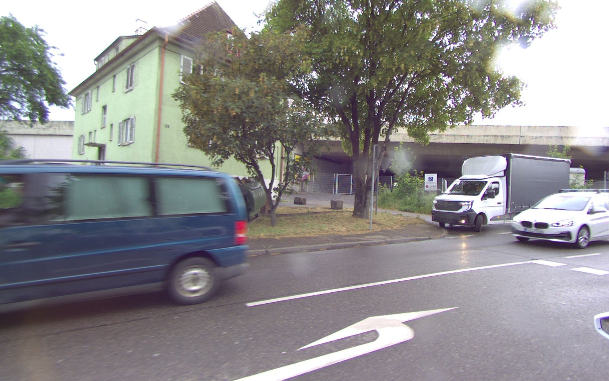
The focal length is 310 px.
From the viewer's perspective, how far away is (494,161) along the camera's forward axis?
44.6ft

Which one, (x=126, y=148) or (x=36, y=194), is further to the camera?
(x=126, y=148)

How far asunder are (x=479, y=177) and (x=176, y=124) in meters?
14.4

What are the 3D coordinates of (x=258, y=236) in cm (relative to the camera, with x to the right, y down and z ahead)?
(-74, 65, 484)

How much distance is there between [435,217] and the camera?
1357 cm

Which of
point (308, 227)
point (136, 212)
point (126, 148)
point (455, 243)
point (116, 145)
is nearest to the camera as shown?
point (136, 212)

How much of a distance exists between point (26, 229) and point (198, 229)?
5.93ft

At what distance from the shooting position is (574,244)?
894 centimetres

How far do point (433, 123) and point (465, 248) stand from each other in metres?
8.31

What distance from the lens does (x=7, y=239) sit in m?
3.34

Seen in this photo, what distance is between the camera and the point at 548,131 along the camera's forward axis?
1175 inches

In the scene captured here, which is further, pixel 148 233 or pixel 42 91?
pixel 42 91

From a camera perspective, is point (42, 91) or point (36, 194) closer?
point (36, 194)

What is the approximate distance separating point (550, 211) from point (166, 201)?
10.8 meters

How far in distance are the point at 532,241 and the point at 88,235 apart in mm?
11308

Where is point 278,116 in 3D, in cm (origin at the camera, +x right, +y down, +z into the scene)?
(-75, -192, 813)

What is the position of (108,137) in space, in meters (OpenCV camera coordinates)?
(-11.94, -3.22, 18.79)

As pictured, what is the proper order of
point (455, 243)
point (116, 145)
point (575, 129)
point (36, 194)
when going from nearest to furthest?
point (36, 194) < point (455, 243) < point (116, 145) < point (575, 129)

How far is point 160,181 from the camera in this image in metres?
4.22

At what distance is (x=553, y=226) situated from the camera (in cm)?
931

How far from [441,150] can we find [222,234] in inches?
1337

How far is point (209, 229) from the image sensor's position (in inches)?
172

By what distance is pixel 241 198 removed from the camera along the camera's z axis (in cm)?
477
